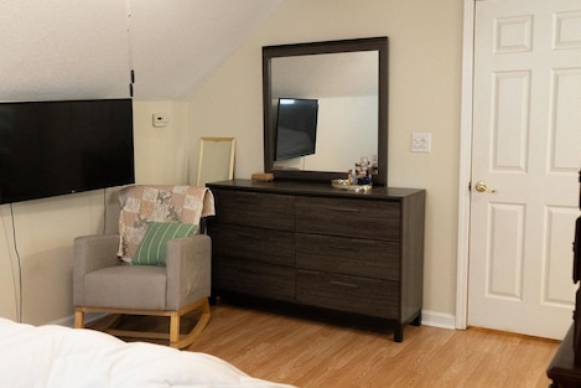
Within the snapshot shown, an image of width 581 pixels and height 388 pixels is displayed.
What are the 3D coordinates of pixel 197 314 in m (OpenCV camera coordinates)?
(-0.63, 0.81, 4.59)

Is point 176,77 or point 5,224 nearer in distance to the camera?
point 5,224

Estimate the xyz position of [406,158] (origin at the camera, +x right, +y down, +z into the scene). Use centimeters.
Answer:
(73, -23, 438)

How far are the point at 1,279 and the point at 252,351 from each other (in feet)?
4.97

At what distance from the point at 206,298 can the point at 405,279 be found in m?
1.24

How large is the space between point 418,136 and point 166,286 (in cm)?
179

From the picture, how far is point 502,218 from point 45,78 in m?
2.81

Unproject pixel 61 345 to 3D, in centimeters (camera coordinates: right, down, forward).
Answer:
(-63, 41, 184)

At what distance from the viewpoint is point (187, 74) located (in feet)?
16.2

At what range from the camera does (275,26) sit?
15.7 ft

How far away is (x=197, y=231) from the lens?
4.27 metres

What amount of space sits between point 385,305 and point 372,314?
0.36ft

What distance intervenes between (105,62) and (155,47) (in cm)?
35

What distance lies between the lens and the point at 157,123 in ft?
16.2

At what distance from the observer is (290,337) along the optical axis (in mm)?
4150

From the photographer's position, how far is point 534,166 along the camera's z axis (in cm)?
401

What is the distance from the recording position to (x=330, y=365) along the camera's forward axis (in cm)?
370

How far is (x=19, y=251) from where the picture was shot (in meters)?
3.99

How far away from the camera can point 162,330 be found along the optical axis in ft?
14.0

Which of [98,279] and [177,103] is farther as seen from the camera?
[177,103]

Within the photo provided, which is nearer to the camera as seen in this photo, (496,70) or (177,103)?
(496,70)
